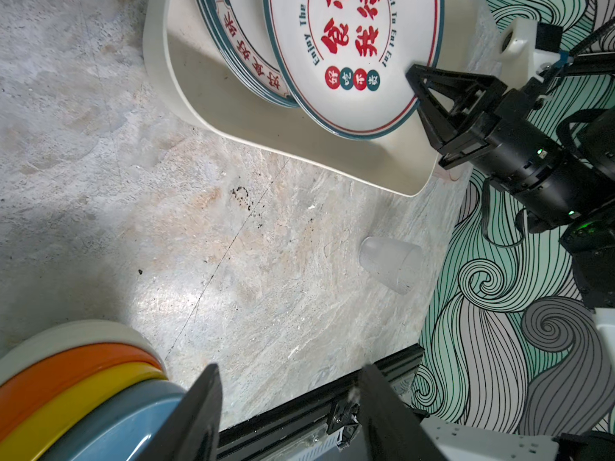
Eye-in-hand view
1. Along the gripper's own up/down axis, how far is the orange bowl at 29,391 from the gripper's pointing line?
Down by 0.054 meters
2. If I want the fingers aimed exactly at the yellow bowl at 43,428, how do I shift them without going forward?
Left by 0.114 meters, down by 0.056 meters
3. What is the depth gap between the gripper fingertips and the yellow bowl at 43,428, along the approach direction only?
0.017 meters
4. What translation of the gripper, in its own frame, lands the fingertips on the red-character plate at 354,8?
Right by 0.062 meters, up by 0.128 meters, forward by 0.247 meters
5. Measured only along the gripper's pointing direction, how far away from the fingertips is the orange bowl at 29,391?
0.033 meters
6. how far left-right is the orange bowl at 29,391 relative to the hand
Left by 0.132 meters
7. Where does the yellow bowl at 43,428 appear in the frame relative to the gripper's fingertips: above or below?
Below
